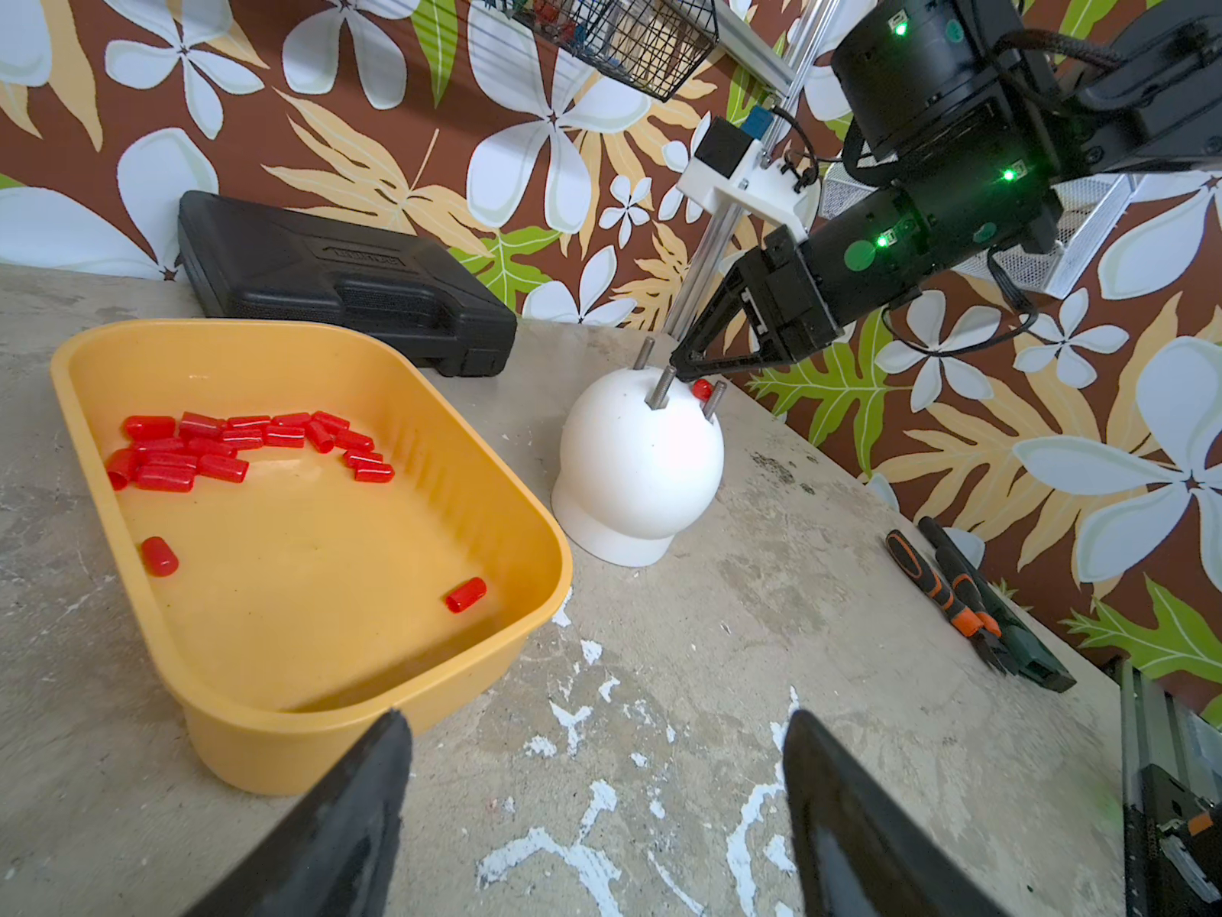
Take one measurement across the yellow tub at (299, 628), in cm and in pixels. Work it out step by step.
Actual size ≈ 16.7 cm
Opposite edges: (127, 593), (470, 427)
Size in pixels = √((470 - 127)² + (593 - 427)²) = 381 px
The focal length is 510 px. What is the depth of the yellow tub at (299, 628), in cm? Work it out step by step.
Distance from the camera = focal length · actual size / size in pixels = 510 · 16.7 / 381 = 22.4 cm
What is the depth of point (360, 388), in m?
0.35
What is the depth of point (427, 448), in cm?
32.3
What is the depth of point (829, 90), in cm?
75.6
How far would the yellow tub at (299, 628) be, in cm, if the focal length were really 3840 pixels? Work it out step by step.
Distance from the camera = focal length · actual size / size in pixels = 3840 · 16.7 / 381 = 168.3 cm
